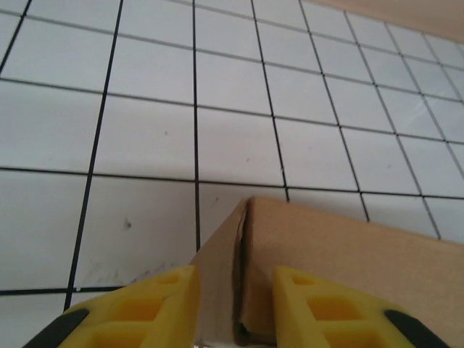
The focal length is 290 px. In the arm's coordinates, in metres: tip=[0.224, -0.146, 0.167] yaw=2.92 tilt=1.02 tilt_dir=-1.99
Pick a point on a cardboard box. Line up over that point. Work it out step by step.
Cardboard box: at (413, 271)
Where the gripper would land: (229, 283)
Gap right in the image ≈ 0.077 m
Gap up in the image ≈ 0.008 m
Image right, in the arm's axes = (cos(yaw), sin(yaw)) = (cos(2.92), sin(2.92)) = (-0.976, 0.220)
Image up, in the arm's axes = (-sin(yaw), cos(yaw)) = (-0.220, -0.976)
Move = gap right · image right + gap up · image up = 0.077 · (-0.976, 0.220) + 0.008 · (-0.220, -0.976) = (-0.077, 0.009) m
Goal = tip + move = (0.224, -0.146) + (-0.077, 0.009) = (0.147, -0.137) m
Distance to move = √((-0.077)² + 0.009²) = 0.078 m
Lined up before moving (within 0.02 m)? 0.078 ≥ 0.02, so no
